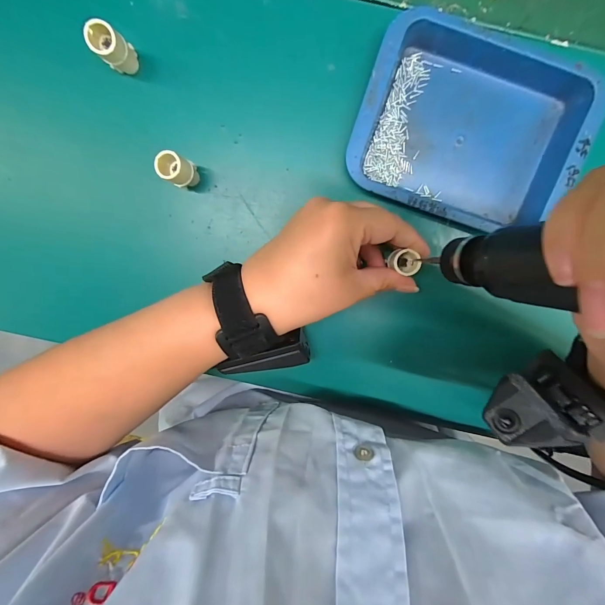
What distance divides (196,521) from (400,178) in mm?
255

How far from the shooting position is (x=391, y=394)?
298 millimetres

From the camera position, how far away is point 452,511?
0.585 ft

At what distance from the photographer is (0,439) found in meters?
0.201

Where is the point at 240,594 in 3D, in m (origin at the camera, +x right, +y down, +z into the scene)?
(-0.025, 0.120, 0.136)

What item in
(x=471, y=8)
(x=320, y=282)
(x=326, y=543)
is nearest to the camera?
(x=326, y=543)

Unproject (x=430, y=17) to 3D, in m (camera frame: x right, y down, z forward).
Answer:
(0.085, -0.188, 0.219)

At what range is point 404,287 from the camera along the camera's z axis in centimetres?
24.1

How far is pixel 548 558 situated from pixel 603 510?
9.6cm

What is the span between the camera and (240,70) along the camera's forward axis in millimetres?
249

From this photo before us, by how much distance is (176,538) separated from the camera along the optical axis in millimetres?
150

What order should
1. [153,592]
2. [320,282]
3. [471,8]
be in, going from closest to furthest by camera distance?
[153,592], [320,282], [471,8]

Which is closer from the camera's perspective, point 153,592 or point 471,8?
point 153,592

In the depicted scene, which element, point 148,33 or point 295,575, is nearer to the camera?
point 295,575

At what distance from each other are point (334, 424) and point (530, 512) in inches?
4.52

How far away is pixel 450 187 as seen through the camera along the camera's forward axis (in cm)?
25.7

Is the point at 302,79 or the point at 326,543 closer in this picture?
the point at 326,543

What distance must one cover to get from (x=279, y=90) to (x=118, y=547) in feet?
1.007

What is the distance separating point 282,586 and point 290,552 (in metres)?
0.012

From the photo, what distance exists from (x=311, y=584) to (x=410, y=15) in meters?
0.329

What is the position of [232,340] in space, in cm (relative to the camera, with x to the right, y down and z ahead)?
(-4.4, 2.4, 20.8)

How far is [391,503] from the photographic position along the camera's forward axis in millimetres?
175

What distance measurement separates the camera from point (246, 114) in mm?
256
